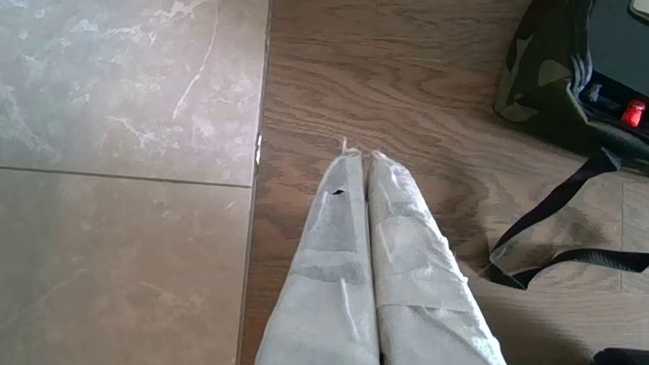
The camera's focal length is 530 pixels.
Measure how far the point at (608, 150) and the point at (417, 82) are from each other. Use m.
0.223 m
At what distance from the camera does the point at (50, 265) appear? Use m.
0.591 m
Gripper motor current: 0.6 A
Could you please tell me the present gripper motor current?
The gripper motor current is 0.6 A.
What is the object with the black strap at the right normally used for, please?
Carrying or storing things
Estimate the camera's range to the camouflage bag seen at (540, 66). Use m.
0.529 m
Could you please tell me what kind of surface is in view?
A floor, part tile and part wood-look
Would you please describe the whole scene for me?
The camera looks down at a floor where pale, marbled tiles meet brown wood-look flooring. Two gripper fingers wrapped in a whitish, worn material reach in from the bottom. At the upper right is a camouflage bag with a small red item in it, and a black strap lies on the floor nearby.
